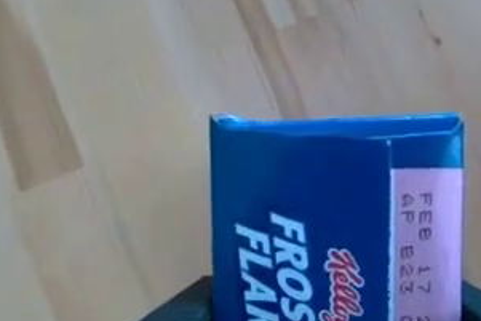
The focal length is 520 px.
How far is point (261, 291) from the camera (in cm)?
8.5
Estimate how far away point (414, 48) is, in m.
0.20
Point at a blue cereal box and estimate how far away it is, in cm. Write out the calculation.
Location: (337, 190)
Opposite edges: (213, 305), (459, 305)
Span in the image = 459 - 213 = 246 px
True span ≈ 4.0 cm
Distance = focal length · true span / span in the image = 520 · 4.0 / 246 = 8.5 cm
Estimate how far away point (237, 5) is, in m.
0.21
